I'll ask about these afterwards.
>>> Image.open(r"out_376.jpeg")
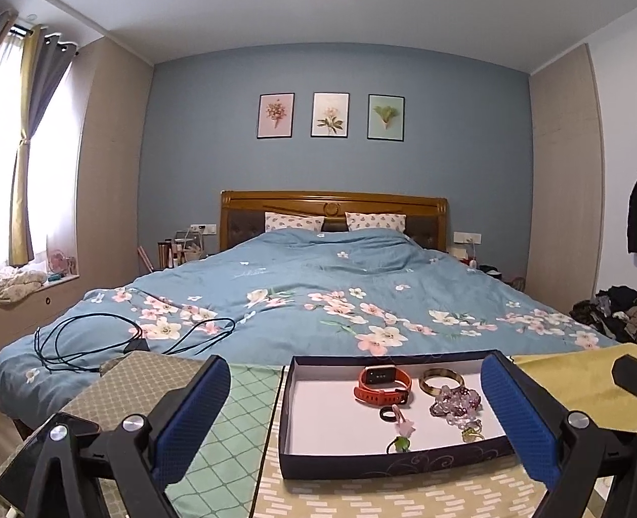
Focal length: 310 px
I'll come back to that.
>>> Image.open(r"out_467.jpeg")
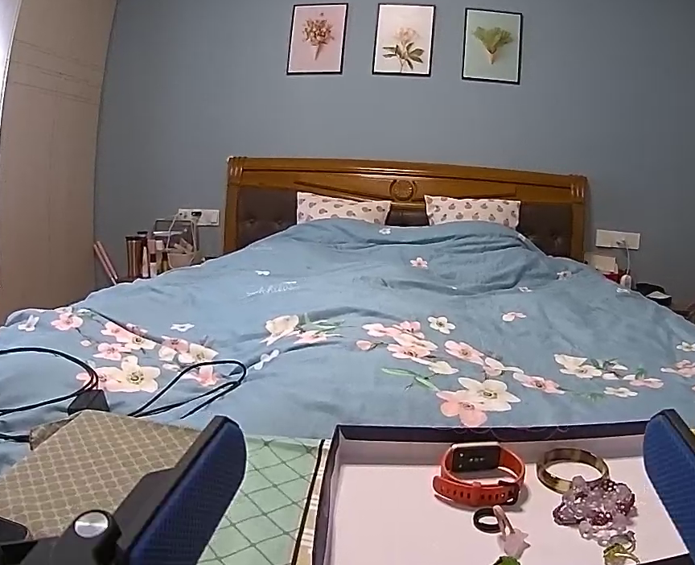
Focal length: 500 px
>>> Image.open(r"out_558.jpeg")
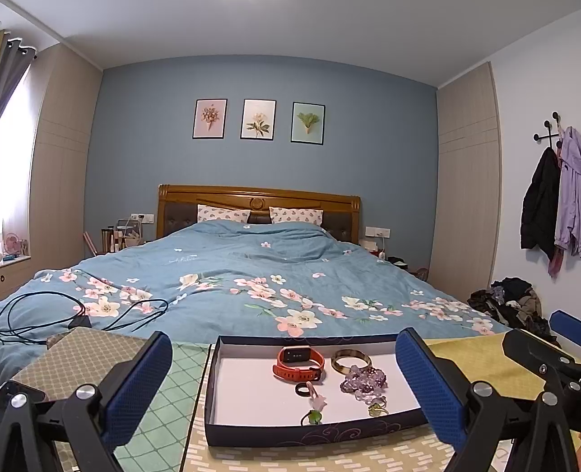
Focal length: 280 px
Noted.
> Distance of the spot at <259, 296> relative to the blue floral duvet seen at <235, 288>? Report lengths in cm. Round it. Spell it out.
eight centimetres
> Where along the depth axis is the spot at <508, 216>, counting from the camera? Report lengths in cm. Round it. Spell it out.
one hundred sixty centimetres
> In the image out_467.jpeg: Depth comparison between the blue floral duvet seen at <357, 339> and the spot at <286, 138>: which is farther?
the spot at <286, 138>
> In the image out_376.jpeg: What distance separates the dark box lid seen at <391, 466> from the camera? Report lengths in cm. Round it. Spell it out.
twenty-one centimetres
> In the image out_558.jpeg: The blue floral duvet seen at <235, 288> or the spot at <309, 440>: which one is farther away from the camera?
the blue floral duvet seen at <235, 288>
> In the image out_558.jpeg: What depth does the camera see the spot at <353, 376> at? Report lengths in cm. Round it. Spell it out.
thirty-three centimetres
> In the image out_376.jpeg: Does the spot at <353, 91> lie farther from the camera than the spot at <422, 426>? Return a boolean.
true
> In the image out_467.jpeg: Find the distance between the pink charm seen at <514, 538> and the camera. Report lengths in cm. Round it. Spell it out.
twenty-eight centimetres
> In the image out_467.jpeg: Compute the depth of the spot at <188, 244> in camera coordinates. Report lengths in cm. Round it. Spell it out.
two hundred sixty-two centimetres
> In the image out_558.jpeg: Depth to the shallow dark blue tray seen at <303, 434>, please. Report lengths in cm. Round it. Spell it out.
twenty-one centimetres
